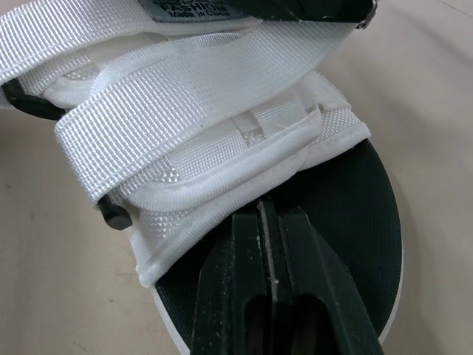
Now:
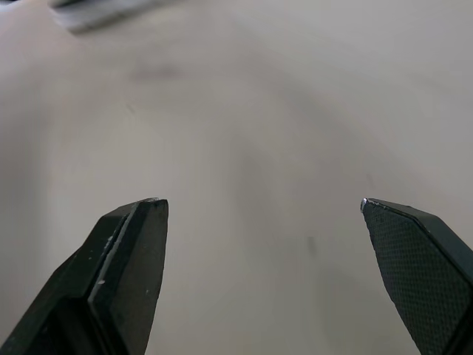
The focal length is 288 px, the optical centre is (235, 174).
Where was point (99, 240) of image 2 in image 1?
on the gripper
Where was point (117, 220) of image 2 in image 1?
on the gripper
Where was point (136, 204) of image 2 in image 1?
on the gripper
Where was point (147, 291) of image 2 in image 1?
on the gripper
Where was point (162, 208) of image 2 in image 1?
on the gripper
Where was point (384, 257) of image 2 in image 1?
on the gripper
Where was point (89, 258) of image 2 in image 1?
on the gripper
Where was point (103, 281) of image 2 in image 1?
on the gripper
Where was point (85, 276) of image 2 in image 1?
on the gripper
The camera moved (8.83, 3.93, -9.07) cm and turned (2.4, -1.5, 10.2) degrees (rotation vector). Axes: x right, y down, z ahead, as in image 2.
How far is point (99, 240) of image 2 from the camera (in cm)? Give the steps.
Match in image 1: it moves with the camera, so can't triangulate
Estimated depth ~ 6.4 cm
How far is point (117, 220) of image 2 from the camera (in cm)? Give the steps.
Match in image 1: it moves with the camera, so can't triangulate
Estimated depth ~ 7.1 cm
